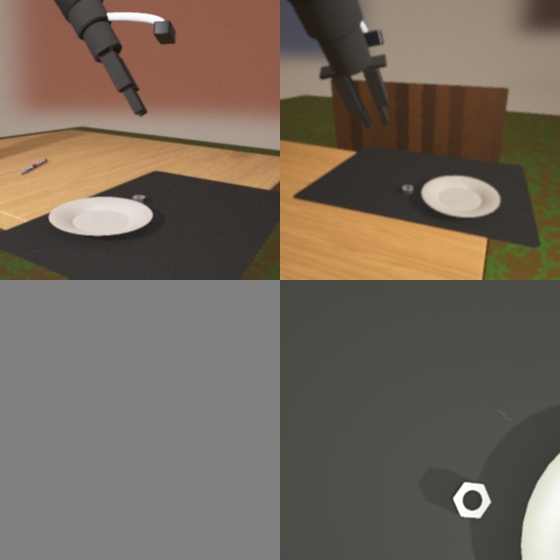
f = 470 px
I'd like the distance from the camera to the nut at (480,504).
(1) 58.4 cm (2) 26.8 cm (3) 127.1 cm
2
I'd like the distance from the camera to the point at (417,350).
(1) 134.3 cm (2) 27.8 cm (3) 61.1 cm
2
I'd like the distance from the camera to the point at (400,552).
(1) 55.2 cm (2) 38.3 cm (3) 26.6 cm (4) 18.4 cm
3
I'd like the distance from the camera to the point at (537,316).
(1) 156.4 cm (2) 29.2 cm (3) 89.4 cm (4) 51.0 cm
2
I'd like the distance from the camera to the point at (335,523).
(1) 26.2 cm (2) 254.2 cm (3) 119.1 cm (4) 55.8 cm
1
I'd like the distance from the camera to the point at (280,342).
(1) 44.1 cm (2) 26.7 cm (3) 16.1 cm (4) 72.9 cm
2
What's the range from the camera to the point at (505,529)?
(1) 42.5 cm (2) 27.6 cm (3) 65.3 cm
2
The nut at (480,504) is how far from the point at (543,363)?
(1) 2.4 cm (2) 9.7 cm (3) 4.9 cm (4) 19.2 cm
2
